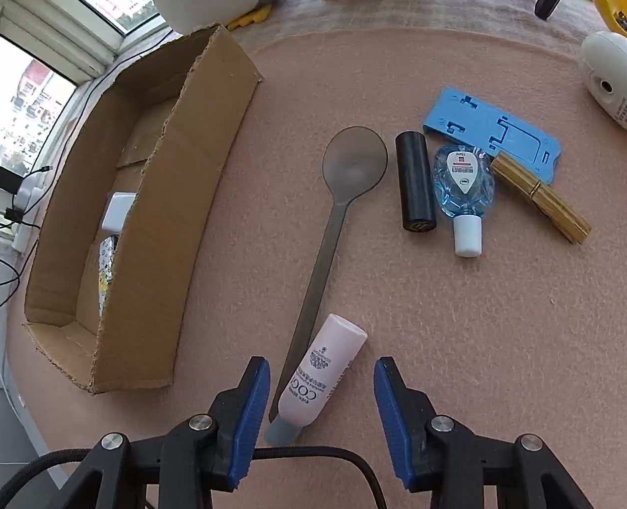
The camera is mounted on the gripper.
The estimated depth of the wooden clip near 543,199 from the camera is 11.3cm.
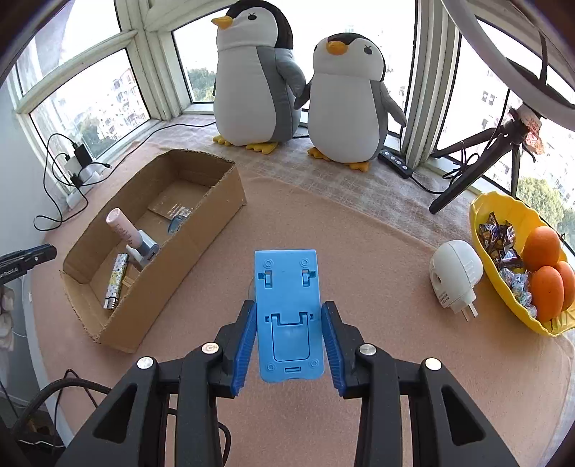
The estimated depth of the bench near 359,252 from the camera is 24.0cm.
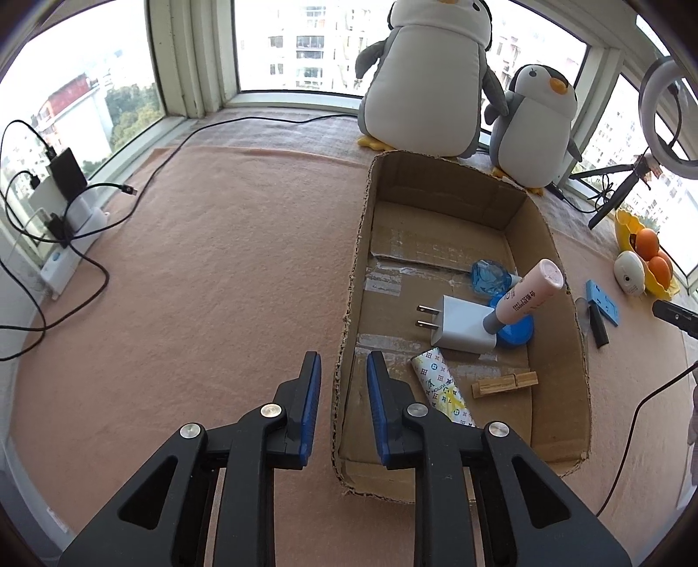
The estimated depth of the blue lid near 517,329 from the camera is 18.7cm.
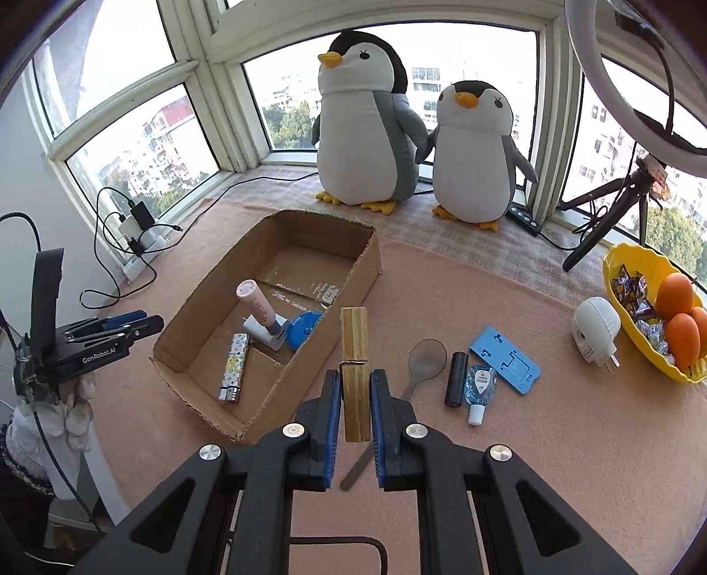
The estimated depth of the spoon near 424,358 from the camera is 25.5cm.
